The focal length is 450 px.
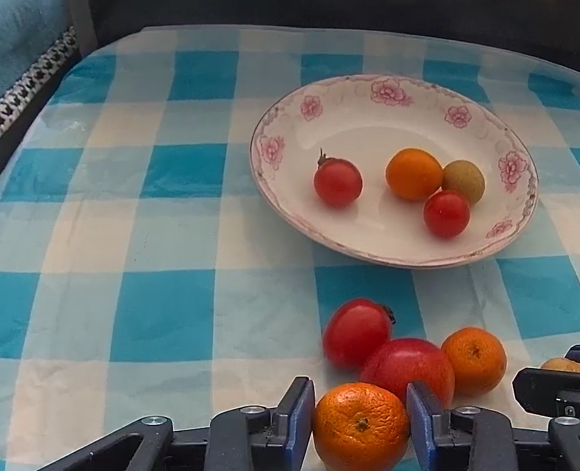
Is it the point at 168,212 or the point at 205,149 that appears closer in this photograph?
the point at 168,212

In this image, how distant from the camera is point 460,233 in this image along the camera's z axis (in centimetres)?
25.1

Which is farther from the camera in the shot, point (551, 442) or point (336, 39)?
point (336, 39)

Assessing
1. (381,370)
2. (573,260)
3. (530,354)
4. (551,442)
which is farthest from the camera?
(573,260)

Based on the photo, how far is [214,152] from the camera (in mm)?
318

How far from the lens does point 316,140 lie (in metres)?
0.312

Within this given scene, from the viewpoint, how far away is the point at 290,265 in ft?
0.841

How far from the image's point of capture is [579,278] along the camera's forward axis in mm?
243

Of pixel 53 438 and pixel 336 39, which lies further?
pixel 336 39

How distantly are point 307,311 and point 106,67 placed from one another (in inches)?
11.48

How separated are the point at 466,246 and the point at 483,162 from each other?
3.27 inches

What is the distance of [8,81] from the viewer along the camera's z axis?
0.305 m

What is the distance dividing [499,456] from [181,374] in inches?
6.68

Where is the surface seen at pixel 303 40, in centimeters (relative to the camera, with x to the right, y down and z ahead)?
(0.7, -17.2, 37.3)

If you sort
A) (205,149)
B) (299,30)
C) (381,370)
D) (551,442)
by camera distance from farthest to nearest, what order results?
(299,30)
(205,149)
(381,370)
(551,442)

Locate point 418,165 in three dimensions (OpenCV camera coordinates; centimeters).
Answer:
(7.5, -4.3, 26.1)

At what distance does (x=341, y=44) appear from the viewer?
1.237 feet

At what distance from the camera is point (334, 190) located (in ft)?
0.868

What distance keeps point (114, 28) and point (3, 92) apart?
0.116 metres

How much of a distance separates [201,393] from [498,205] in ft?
0.682

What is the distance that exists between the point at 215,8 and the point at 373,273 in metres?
0.268

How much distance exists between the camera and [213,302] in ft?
0.784

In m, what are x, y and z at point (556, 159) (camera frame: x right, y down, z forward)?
(0.210, -0.067, 0.316)
